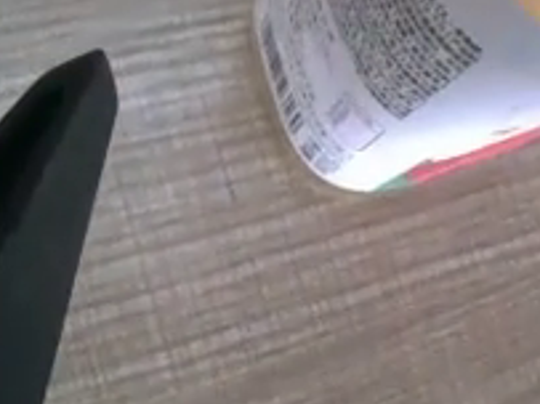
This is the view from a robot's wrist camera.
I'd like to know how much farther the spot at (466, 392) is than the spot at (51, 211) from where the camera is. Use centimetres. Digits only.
11.1

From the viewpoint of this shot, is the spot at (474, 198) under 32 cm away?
yes

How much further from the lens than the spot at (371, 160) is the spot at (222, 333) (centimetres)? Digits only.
3.6

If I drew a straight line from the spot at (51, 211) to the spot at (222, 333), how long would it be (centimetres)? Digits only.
10.9

